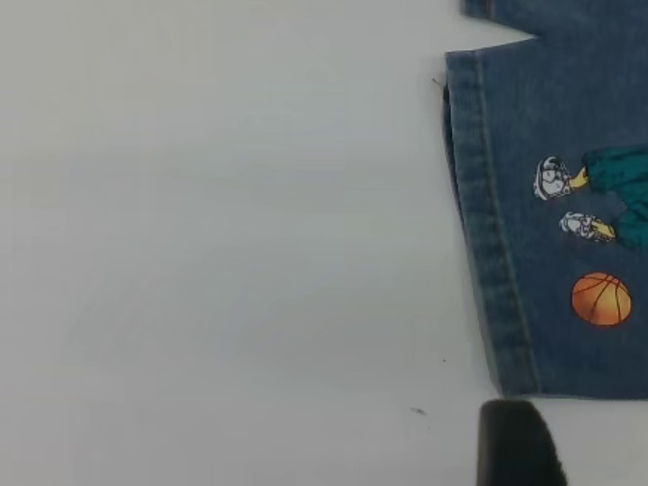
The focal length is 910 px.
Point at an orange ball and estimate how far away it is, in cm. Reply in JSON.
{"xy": [599, 295], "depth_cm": 41.5}
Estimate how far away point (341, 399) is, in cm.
40.8
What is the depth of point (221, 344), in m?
0.429
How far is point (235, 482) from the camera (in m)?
0.395
